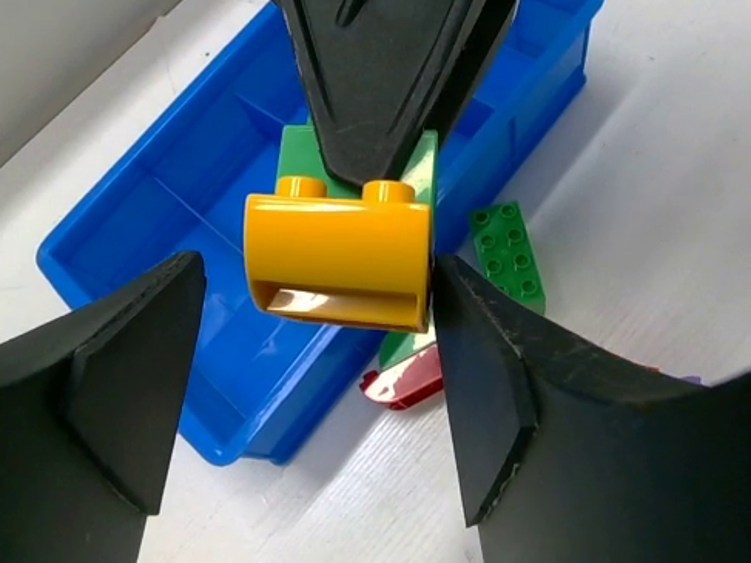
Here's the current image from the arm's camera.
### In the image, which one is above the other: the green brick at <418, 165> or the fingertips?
The green brick at <418, 165>

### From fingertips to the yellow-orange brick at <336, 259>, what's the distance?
Around 4.4 cm

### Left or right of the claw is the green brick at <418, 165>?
Right

